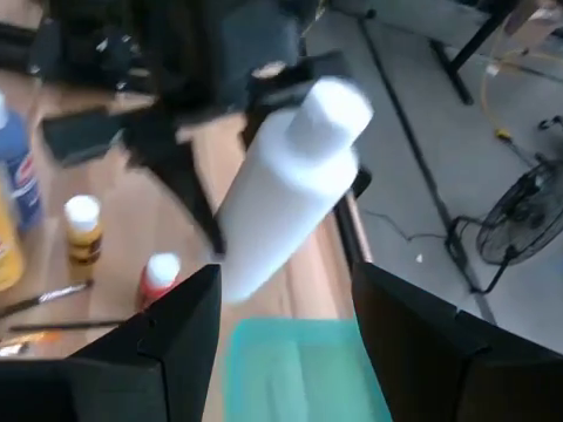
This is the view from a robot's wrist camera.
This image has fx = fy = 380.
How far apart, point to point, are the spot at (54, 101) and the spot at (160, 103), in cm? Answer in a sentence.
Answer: The Euclidean distance from the spot at (54, 101) to the spot at (160, 103) measures 37.5cm.
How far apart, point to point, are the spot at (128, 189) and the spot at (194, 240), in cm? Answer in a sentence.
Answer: The Euclidean distance from the spot at (128, 189) to the spot at (194, 240) measures 10.4cm.
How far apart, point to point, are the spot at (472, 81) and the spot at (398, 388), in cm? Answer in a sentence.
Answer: The Euclidean distance from the spot at (472, 81) to the spot at (398, 388) measures 359.2cm.
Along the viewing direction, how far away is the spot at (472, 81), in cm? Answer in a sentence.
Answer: The estimated depth of the spot at (472, 81) from the camera is 315.5cm.
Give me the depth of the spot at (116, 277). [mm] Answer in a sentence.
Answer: The camera sees the spot at (116, 277) at a depth of 396mm.
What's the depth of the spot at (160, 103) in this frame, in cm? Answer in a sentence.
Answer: Measured from the camera, the spot at (160, 103) is 20.3cm away.
